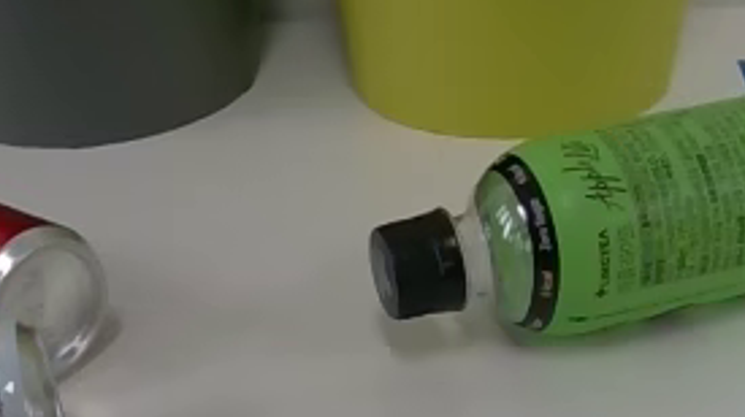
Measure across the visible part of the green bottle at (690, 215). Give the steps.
Real span ≈ 6.3 cm
Endpoints: (667, 111), (711, 306)
Span in pixels = √((711 − 667)² + (306 − 111)²) = 200 px
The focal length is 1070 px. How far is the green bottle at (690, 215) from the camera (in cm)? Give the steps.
Distance = focal length × real span / span in pixels = 1070 × 6.3 / 200 = 33.7 cm
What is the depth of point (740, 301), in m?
0.359
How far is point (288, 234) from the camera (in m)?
0.418
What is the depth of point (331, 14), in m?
0.619
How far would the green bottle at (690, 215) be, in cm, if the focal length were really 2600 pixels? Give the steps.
Distance = focal length × real span / span in pixels = 2600 × 6.3 / 200 = 81.9 cm
